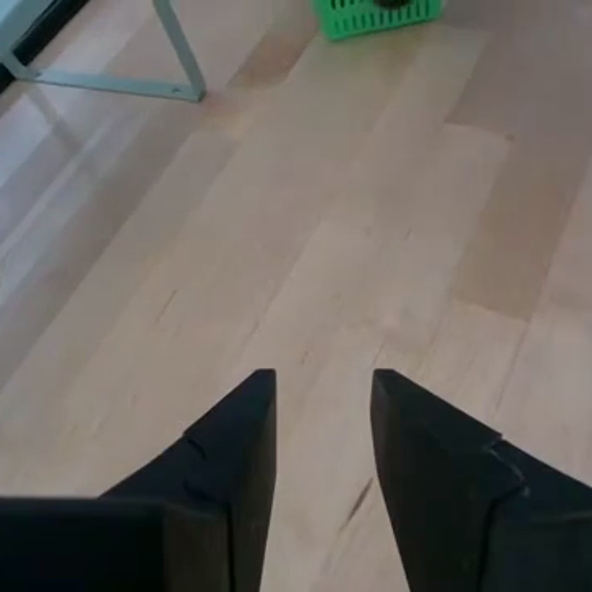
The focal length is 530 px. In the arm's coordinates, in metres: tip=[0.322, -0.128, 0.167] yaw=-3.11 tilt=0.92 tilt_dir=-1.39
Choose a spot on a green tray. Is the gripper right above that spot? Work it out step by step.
Green tray: at (342, 27)
Where the gripper would land: (365, 531)
Error right in the image: about 0.019 m (measured in the arm's xy plane; from this camera angle, the point appears left of the landing spot)
Error up in the image: about 0.375 m
Image right, in the arm's axes = (cos(yaw), sin(yaw)) = (cos(-3.11), sin(-3.11)) = (-1.000, -0.032)
Image up, in the arm's axes = (-sin(yaw), cos(yaw)) = (0.032, -1.000)
Move = error right * image right + error up * image up = 0.019 * (-1.000, -0.032) + 0.375 * (0.032, -1.000) = (-0.007, -0.376) m
New position = tip + move = (0.322, -0.128) + (-0.007, -0.376) = (0.315, -0.504) m
Distance to move = sqrt((-0.007)^2 + (-0.376)^2) = 0.376 m
Lined up (within 0.02 m)? 0.376 >= 0.02, so no
